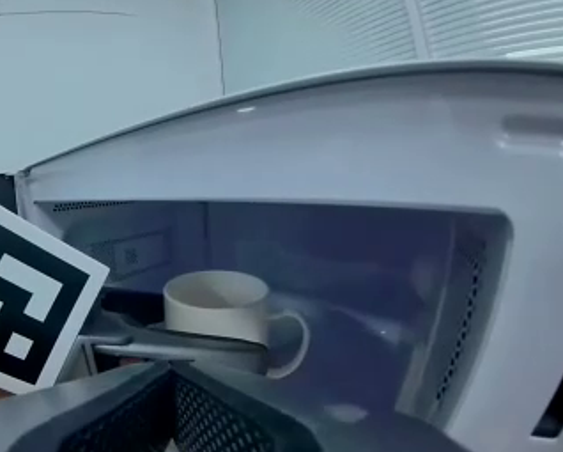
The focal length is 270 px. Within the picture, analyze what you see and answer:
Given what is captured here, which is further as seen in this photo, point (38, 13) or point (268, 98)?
point (38, 13)

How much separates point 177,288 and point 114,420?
0.157 meters

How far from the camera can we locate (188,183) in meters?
0.096

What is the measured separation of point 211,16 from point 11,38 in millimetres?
1298

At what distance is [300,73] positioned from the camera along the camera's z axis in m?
1.125

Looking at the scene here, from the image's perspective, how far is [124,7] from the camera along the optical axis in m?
1.320

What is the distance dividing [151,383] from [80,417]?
3.1 cm

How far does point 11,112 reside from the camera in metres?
0.940

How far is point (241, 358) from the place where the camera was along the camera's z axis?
0.147 m

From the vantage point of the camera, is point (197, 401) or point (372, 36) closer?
point (197, 401)

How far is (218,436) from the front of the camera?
0.070 m

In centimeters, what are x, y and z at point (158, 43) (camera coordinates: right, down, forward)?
(-72.4, -126.6, 149.4)

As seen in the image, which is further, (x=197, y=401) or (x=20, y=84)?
(x=20, y=84)

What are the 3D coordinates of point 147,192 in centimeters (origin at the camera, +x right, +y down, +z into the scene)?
(-5.7, -1.6, 10.6)

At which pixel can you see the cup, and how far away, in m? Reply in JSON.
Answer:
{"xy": [218, 311], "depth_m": 0.171}

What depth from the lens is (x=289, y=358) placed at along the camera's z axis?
0.213 m

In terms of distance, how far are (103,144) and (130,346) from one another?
0.341 ft

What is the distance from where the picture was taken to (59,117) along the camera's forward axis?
1137 millimetres
